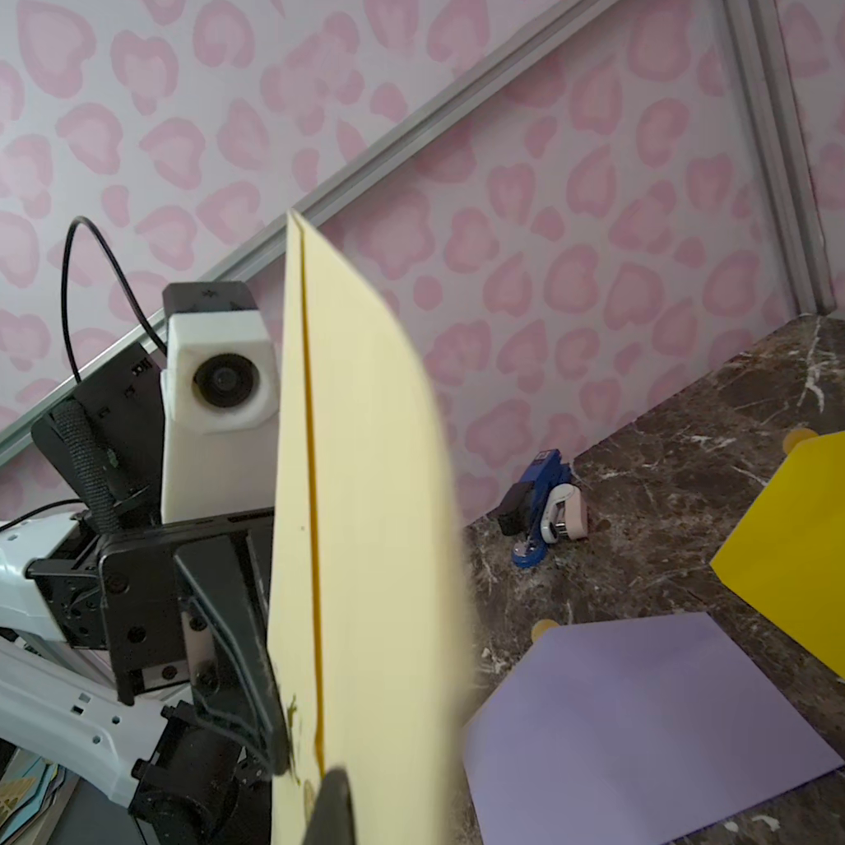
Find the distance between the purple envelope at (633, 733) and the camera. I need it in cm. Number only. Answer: 39.4
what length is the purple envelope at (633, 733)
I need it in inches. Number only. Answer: 8.7
